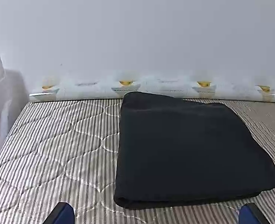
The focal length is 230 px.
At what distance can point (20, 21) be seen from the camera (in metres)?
0.585

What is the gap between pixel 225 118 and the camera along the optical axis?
448 millimetres

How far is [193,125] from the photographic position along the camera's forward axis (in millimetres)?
422

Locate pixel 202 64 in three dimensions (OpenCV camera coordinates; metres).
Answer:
(0.209, -0.159, 0.702)

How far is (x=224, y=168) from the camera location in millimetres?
334

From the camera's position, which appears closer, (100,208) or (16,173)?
(100,208)

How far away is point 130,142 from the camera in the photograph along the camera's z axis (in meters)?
0.387

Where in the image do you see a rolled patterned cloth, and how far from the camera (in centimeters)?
(161, 86), 67.8 centimeters

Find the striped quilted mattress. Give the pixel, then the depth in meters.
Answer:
(72, 182), 0.384 meters

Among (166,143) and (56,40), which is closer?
(166,143)

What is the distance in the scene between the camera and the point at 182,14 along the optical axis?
62.7 centimetres

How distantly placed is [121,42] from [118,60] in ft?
0.183

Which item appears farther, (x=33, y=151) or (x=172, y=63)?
(x=172, y=63)

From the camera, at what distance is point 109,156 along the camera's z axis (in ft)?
1.482

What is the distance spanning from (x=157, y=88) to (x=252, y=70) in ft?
1.169

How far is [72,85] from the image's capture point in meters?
0.668

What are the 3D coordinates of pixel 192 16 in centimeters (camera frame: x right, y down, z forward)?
(16.3, -29.5, 63.2)

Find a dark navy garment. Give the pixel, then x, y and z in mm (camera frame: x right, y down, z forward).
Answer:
[189,151], at (86, 65, 361)

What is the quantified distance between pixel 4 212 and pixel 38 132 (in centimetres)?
24.0

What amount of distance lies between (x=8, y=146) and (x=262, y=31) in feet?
2.754
